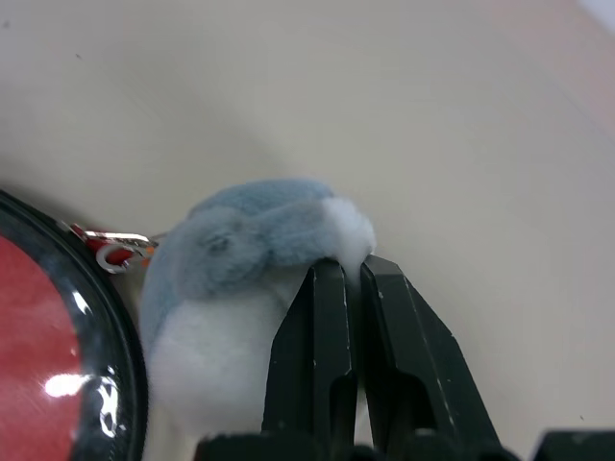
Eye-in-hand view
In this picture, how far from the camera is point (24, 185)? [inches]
Roughly 6.2 in from the viewpoint.
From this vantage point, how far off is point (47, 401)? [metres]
Depth: 0.134 m.
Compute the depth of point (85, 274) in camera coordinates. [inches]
Roughly 5.8 in from the viewpoint.
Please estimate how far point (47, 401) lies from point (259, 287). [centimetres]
About 10.5 cm, straight-line.
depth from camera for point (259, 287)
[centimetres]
I'd say 8.7 cm.
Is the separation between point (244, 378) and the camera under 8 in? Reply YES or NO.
YES
